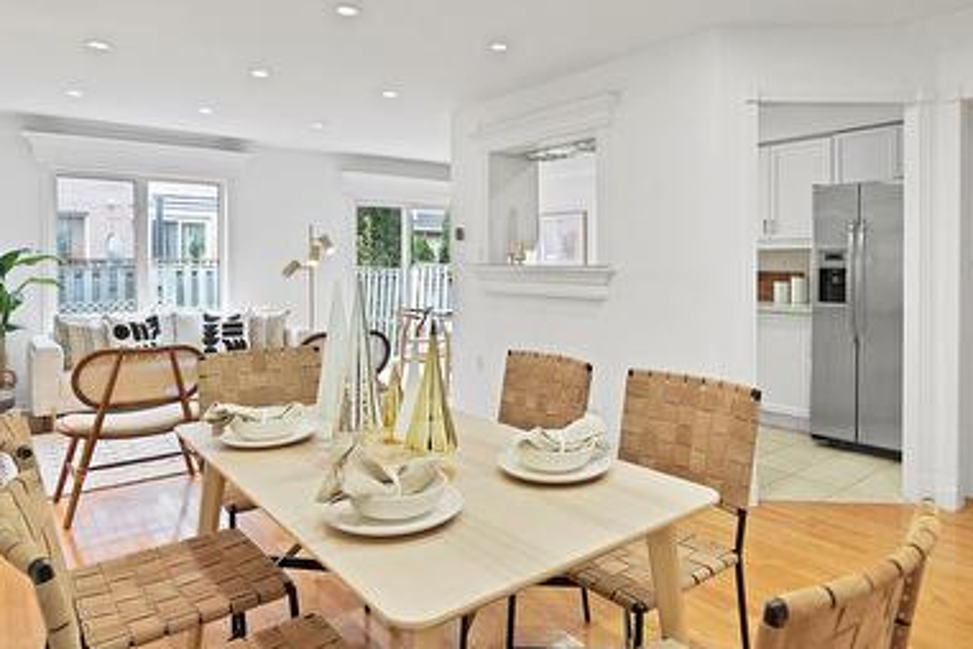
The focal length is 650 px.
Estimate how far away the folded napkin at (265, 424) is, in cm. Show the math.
Edges: (207, 422), (313, 421)
Actual size ≈ 29.3 cm
Size in the image = √((313 − 207)² + (422 − 421)²) = 106 px
Distance = focal length × actual size / size in the image = 650 × 29.3 / 106 = 179.7 cm
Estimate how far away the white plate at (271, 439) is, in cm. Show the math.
Edges: (217, 440), (315, 434)
Actual size ≈ 26.5 cm
Size in the image = √((315 − 217)² + (440 − 434)²) = 98 px
Distance = focal length × actual size / size in the image = 650 × 26.5 / 98 = 175.8 cm
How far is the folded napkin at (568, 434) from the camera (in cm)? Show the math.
Edges: (518, 443), (606, 426)
Actual size ≈ 21.9 cm
Size in the image = √((606 − 518)² + (443 − 426)²) = 90 px
Distance = focal length × actual size / size in the image = 650 × 21.9 / 90 = 158.2 cm
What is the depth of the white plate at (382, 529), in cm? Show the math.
Edges: (326, 525), (463, 505)
Actual size ≈ 26.3 cm
Size in the image = √((463 − 326)² + (525 − 505)²) = 138 px
Distance = focal length × actual size / size in the image = 650 × 26.3 / 138 = 123.9 cm
